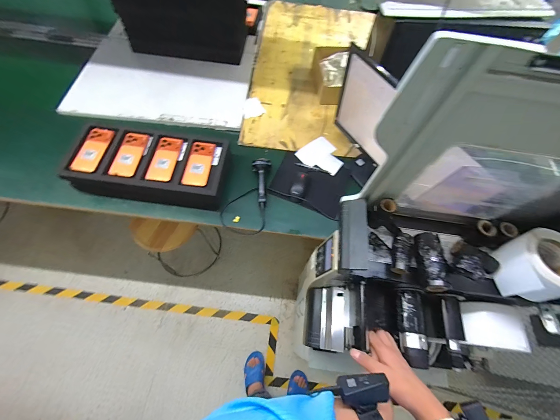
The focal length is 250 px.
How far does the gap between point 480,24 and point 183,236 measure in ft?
3.97

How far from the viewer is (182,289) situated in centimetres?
140.1

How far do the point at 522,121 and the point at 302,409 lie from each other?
521 mm

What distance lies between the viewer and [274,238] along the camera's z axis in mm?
1496

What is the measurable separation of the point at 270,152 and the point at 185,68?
561 millimetres

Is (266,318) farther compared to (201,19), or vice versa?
(266,318)

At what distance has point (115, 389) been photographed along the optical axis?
122.8 cm

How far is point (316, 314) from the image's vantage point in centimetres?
67.7

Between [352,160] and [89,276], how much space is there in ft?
5.12

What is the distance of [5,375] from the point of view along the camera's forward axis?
126.3cm

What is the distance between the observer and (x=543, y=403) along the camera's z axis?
119.5 centimetres

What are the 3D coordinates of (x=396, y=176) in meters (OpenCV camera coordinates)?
(0.216, -0.062, 0.456)

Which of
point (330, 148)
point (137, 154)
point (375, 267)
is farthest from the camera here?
point (330, 148)

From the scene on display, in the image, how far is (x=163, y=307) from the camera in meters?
1.37

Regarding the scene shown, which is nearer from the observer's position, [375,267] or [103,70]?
[375,267]

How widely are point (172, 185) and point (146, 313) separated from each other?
99.1 centimetres

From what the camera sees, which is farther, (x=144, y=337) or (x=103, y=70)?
(x=144, y=337)

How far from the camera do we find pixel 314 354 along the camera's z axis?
2.584 ft

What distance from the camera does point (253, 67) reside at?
1.12m

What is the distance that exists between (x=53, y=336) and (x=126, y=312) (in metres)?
0.40

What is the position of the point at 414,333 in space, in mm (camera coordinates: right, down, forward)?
(276, 254, 502)

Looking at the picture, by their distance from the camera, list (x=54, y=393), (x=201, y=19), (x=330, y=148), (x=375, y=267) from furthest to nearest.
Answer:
(x=54, y=393), (x=201, y=19), (x=330, y=148), (x=375, y=267)

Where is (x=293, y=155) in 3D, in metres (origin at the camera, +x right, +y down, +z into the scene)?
(0.050, -0.206, 0.923)
